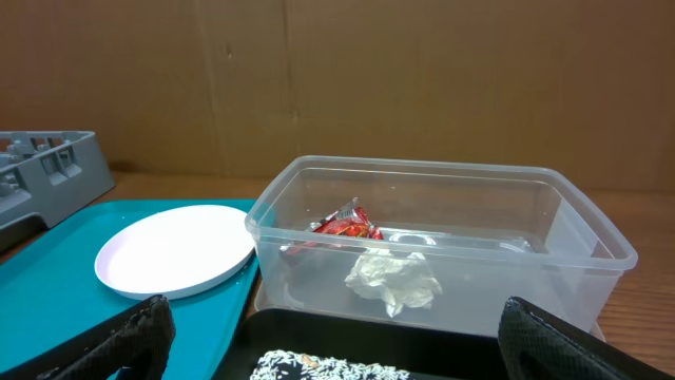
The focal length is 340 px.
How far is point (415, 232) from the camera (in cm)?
45.7
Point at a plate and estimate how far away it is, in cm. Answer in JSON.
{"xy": [174, 250], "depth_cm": 43.1}
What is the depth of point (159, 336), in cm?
8.9
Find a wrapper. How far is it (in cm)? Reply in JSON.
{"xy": [343, 221], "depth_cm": 41.5}
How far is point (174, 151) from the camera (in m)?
0.668
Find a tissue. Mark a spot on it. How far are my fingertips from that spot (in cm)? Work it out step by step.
Where the fingertips would meet: at (333, 314), depth ≈ 9.5 cm
Tissue: at (396, 280), depth ≈ 29.6 cm
Ahead = object depth − fingertip depth = 29.6 − 9.5 = 20.1 cm
Right of the fingertips ≈ 5.3 cm
Down from the fingertips ≈ 4.4 cm
Straight-line distance = √(ahead² + right² + down²) = √(20.1² + 5.3² + 4.4²) = 21.2 cm
